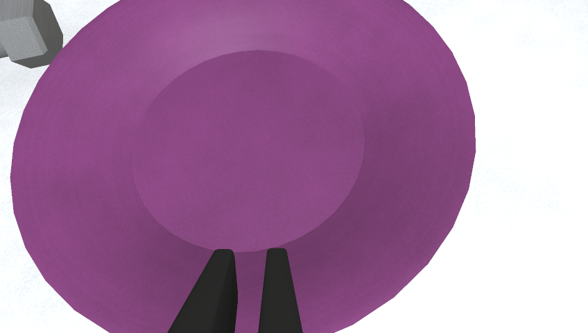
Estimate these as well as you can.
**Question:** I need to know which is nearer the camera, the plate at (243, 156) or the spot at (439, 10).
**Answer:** The closer one is the plate at (243, 156).

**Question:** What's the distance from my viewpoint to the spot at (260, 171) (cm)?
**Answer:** I'd say 15.7 cm.

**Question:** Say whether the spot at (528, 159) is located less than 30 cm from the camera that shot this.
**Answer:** Yes.

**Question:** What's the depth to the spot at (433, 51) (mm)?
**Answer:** The depth is 156 mm.

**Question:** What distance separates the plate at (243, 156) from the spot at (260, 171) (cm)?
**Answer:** Roughly 0.8 cm.

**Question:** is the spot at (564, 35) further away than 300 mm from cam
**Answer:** No.

